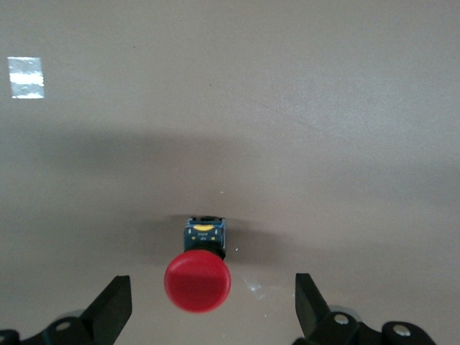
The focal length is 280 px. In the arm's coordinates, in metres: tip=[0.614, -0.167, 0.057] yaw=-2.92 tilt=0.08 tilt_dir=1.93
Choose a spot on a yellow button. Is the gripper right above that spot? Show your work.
Yellow button: at (200, 226)
Spot straight below the gripper: (214, 280)
Gap right in the image ≈ -0.011 m
Gap up in the image ≈ 0.020 m
Image right, in the arm's axes = (cos(yaw), sin(yaw)) = (cos(-2.92), sin(-2.92)) = (-0.976, -0.220)
Image up, in the arm's axes = (-sin(yaw), cos(yaw)) = (0.220, -0.976)
Move = gap right × image right + gap up × image up = -0.011 × (-0.976, -0.220) + 0.020 × (0.220, -0.976) = (0.015, -0.017) m
Goal = tip + move = (0.614, -0.167) + (0.015, -0.017) = (0.629, -0.184) m
Length of the move = √(0.015² + (-0.017)²) = 0.023 m
Lined up (within 0.02 m)? 0.023 ≥ 0.02, so no
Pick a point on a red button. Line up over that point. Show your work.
Red button: at (197, 276)
Spot straight below the gripper: (214, 280)
Gap right in the image ≈ -0.009 m
Gap up in the image ≈ 0.005 m
Image right, in the arm's axes = (cos(yaw), sin(yaw)) = (cos(-2.92), sin(-2.92)) = (-0.976, -0.220)
Image up, in the arm's axes = (-sin(yaw), cos(yaw)) = (0.220, -0.976)
Move = gap right × image right + gap up × image up = -0.009 × (-0.976, -0.220) + 0.005 × (0.220, -0.976) = (0.010, -0.003) m
Goal = tip + move = (0.614, -0.167) + (0.010, -0.003) = (0.624, -0.170) m
Length of the move = √(0.010² + (-0.003)²) = 0.010 m
Lined up before the move (within 0.02 m)? 0.010 < 0.02, so yes
